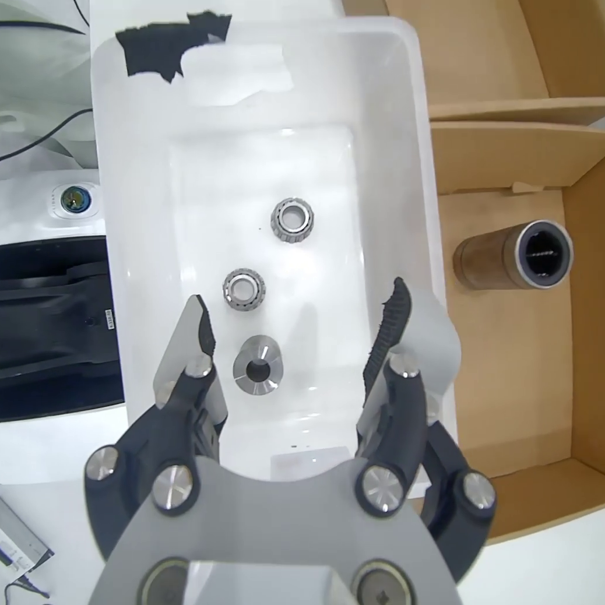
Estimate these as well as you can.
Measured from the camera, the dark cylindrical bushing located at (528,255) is 20.8 centimetres away.
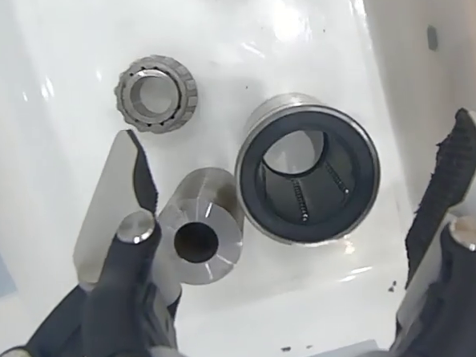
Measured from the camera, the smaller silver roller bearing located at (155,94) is 18.4 centimetres away.
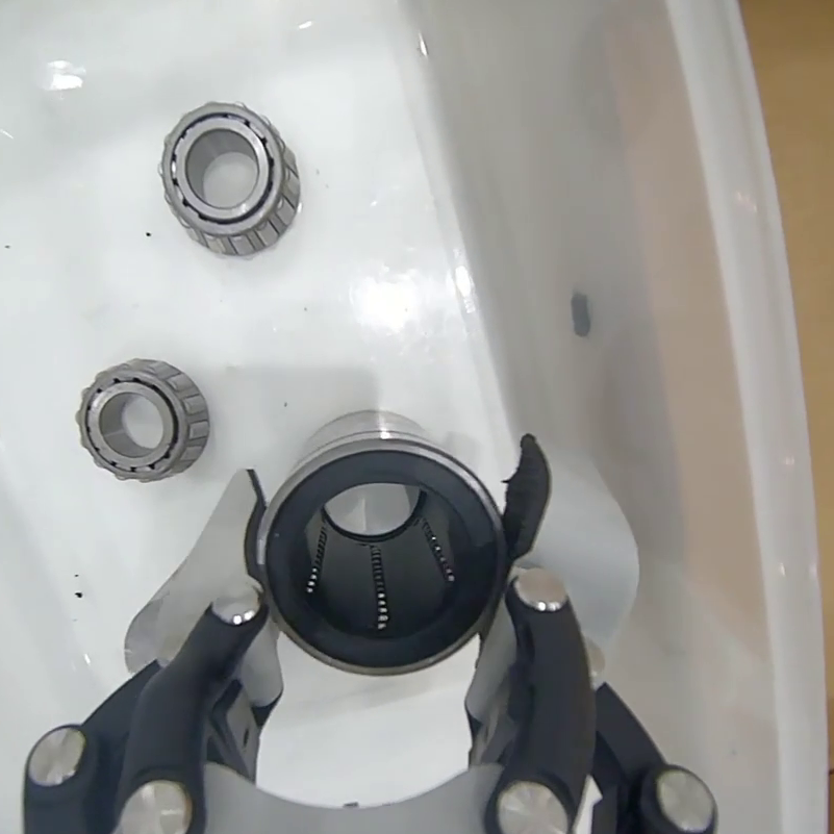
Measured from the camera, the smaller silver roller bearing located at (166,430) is 14.6 centimetres away.
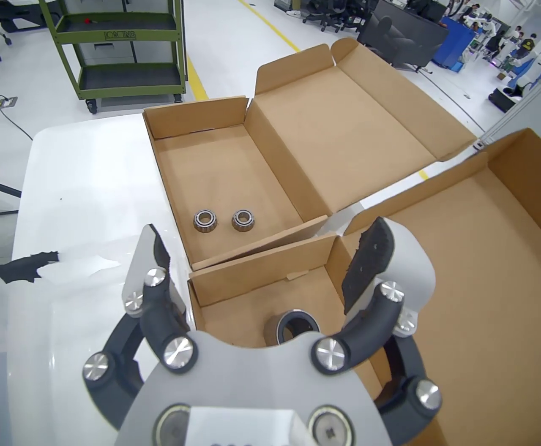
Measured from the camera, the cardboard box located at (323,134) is 36.6 centimetres away.
